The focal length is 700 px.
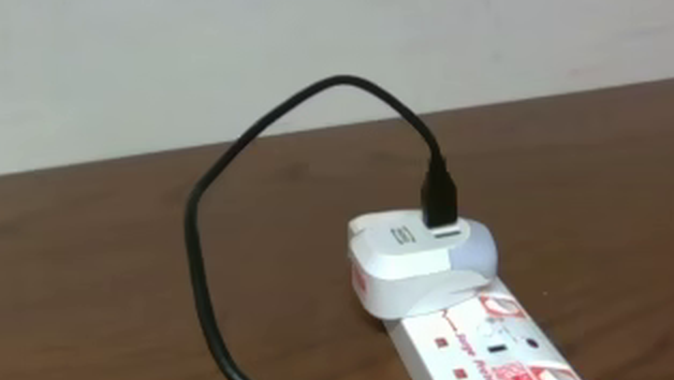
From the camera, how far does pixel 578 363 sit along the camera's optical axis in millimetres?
355

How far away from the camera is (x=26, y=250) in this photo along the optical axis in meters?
0.466

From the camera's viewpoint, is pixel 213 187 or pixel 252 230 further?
pixel 213 187

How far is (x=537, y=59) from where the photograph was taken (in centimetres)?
66.5

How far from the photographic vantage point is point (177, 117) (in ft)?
1.977

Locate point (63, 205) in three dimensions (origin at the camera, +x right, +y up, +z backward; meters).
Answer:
(-0.215, -0.011, -0.525)

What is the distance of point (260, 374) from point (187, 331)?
5.7 cm

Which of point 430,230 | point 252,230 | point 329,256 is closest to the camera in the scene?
point 430,230

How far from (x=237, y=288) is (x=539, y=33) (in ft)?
1.275

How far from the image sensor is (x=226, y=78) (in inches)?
23.58

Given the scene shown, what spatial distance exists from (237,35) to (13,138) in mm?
210

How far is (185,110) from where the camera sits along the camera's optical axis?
1.974 feet

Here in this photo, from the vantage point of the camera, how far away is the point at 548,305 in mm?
397

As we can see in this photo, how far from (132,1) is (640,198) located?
402 mm

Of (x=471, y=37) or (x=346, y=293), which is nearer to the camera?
(x=346, y=293)

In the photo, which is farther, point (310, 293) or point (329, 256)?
point (329, 256)

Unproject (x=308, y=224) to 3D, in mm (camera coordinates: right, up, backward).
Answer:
(-21, -24, -481)

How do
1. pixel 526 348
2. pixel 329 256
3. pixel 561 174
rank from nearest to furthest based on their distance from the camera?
pixel 526 348
pixel 329 256
pixel 561 174

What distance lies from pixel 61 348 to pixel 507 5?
468mm

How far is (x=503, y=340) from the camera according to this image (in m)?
0.334

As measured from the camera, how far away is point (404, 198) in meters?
0.509

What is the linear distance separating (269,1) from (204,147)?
0.134 meters

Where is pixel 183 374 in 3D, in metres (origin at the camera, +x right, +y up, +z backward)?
(-0.079, -0.095, -0.348)
